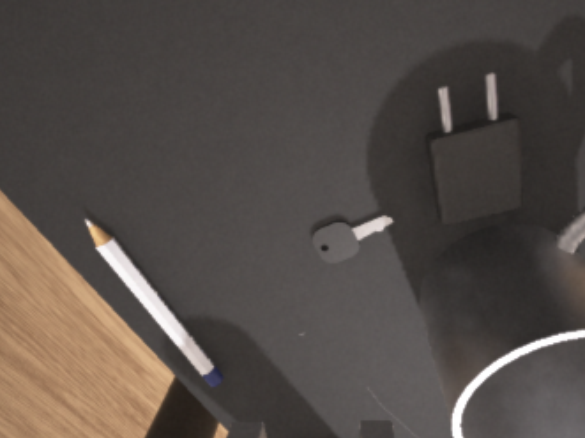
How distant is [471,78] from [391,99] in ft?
0.111

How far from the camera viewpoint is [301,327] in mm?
223

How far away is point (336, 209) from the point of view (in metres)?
0.186

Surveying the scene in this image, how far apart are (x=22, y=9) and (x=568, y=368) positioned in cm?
29.5

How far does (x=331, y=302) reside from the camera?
0.697 ft

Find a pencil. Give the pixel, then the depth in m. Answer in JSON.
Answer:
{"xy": [154, 304], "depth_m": 0.218}

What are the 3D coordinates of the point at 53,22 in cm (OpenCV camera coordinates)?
(-9.0, -7.6, 17.0)

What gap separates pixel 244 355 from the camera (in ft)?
0.786

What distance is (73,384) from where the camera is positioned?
1.284 m

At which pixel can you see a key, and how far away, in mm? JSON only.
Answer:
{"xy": [345, 237], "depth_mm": 189}

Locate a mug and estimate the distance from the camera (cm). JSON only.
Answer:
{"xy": [568, 382], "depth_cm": 16.8}

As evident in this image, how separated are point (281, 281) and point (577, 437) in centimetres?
16.5

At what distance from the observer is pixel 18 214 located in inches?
39.93

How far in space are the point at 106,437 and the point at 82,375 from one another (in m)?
0.323

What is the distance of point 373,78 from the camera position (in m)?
0.158

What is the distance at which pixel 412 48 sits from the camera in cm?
15.1

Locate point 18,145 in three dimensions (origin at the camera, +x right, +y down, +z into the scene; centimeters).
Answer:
(-12.1, -3.2, 19.6)
